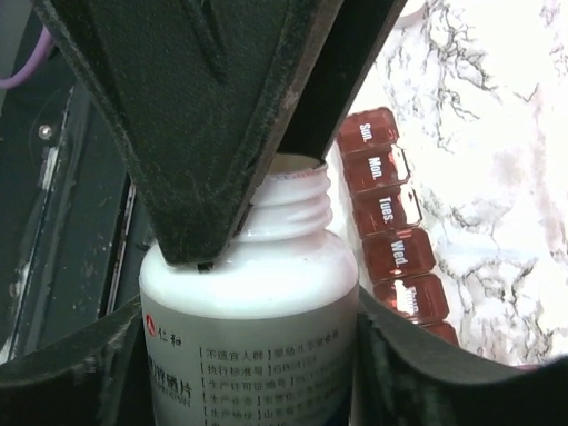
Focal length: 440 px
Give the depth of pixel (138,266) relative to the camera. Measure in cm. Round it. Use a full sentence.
The range from the camera to pixel (138,266) is 31 centimetres.

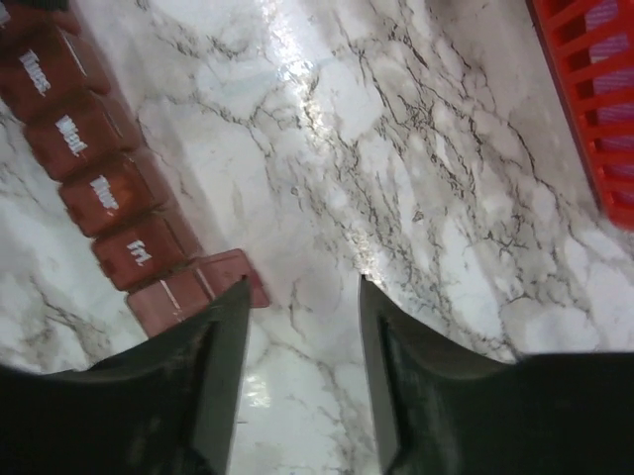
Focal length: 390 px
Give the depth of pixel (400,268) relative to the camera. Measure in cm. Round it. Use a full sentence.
The range from the camera to pixel (400,268) is 22 centimetres.

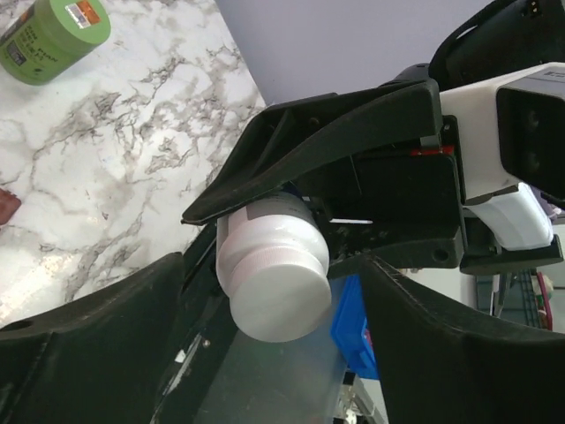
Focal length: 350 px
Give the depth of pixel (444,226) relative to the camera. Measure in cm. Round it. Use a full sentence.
The range from the camera to pixel (444,226) is 18 centimetres.

